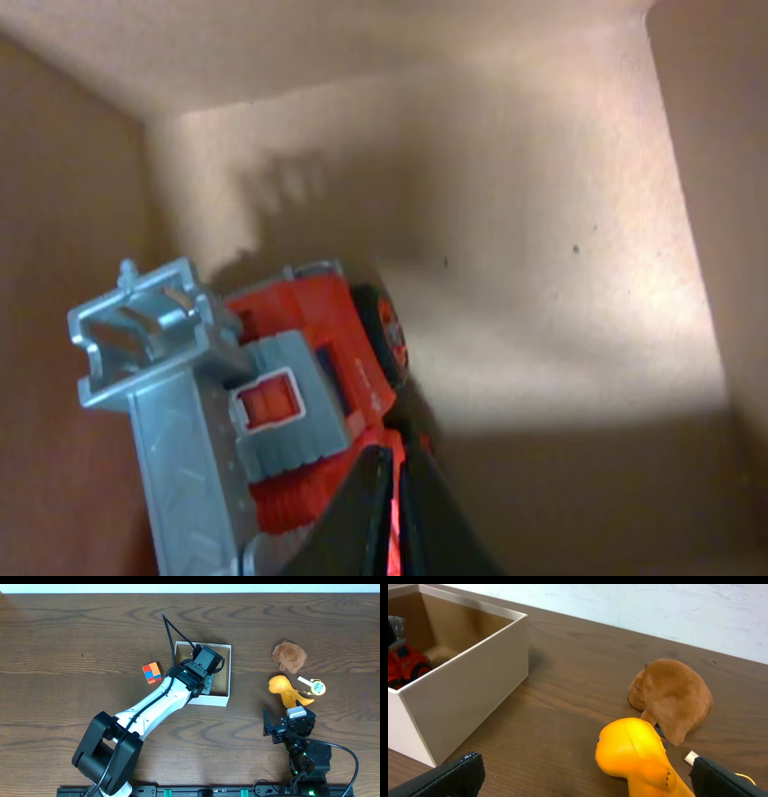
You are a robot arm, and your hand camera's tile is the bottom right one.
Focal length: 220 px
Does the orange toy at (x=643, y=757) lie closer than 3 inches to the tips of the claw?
No.
